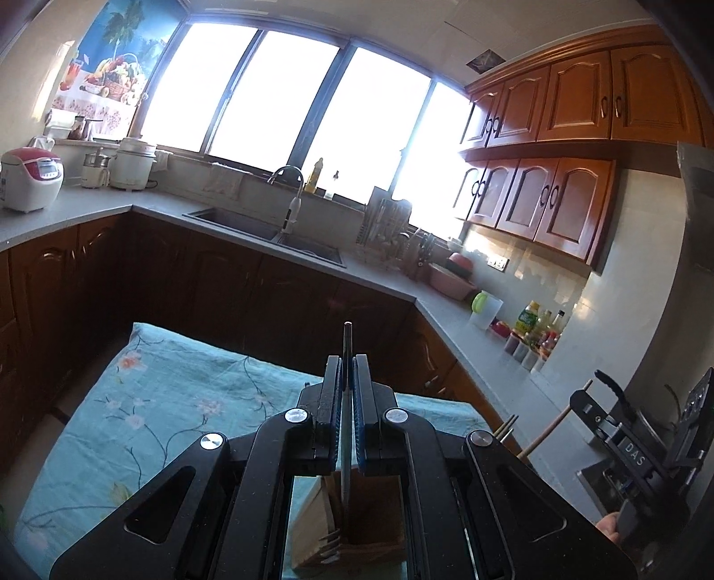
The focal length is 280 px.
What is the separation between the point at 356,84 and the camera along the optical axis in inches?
58.59

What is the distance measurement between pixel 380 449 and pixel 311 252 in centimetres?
126.9

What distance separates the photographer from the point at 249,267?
1113 millimetres

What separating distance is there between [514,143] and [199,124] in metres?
1.909

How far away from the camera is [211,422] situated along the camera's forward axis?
32.9 cm

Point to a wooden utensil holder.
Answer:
(379, 504)

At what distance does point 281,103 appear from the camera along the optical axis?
1491 mm

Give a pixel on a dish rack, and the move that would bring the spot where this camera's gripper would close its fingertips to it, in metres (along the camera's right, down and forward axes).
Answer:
(383, 227), offset (0.219, -0.392, 1.344)

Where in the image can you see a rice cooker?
(31, 178)

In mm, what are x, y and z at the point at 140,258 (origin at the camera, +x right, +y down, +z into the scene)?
(-946, -162, 1023)

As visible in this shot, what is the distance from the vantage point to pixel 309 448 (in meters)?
0.071

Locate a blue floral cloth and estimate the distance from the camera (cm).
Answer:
(178, 401), 33.1 cm

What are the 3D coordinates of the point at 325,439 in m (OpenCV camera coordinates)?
(-0.005, 0.043, 0.074)

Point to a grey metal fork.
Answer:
(347, 336)

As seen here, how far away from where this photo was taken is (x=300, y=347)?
126.8cm

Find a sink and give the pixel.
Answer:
(250, 222)

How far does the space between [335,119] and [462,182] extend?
93.4cm

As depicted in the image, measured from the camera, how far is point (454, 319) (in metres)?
1.132

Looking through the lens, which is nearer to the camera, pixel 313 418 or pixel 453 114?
pixel 313 418

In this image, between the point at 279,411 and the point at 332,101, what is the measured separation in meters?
1.844

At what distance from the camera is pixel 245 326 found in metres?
1.203

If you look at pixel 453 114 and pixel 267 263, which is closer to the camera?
pixel 267 263

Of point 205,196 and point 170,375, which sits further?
point 205,196
